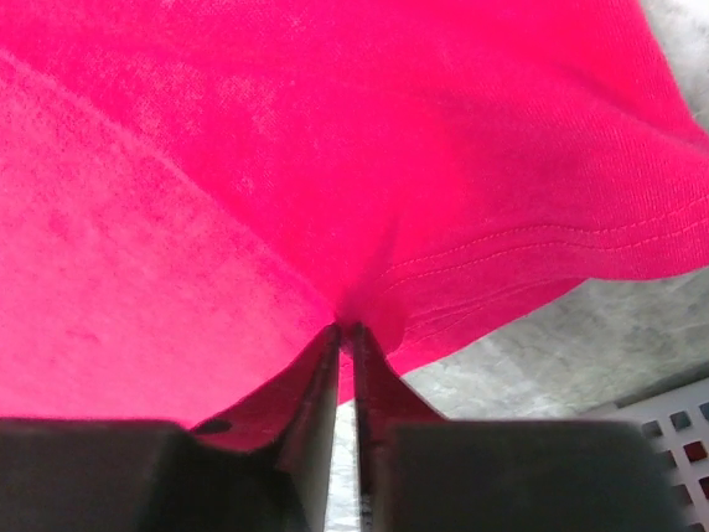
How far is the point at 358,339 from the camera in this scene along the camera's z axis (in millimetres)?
132

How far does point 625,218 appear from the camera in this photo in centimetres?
12.5

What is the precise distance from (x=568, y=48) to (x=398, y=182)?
50 mm

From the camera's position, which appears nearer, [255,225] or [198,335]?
[255,225]

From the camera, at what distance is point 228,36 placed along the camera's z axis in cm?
10.8

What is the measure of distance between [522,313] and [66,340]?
165 millimetres

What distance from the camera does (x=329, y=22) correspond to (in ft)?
0.342

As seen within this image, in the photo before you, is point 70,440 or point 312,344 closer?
point 70,440

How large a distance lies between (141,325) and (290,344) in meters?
0.053

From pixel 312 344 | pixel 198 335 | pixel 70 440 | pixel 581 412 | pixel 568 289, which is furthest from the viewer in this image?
pixel 581 412

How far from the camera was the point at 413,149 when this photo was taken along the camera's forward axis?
4.87 inches

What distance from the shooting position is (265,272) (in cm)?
15.3

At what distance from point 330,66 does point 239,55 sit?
0.81 inches

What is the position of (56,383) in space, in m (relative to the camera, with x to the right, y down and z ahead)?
(-0.123, 0.049, 0.201)

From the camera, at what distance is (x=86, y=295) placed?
0.165 meters

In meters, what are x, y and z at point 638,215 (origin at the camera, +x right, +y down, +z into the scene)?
(0.073, -0.013, 0.123)

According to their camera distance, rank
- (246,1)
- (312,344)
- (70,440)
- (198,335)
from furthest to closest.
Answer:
(198,335)
(312,344)
(246,1)
(70,440)

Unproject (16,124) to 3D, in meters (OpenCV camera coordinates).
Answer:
(-0.085, -0.036, 0.124)

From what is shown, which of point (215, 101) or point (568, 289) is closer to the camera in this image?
point (215, 101)

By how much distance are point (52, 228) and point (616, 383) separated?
0.700 feet

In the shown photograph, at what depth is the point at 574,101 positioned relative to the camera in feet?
0.362

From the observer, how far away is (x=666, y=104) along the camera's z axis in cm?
11.1

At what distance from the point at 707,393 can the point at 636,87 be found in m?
0.130
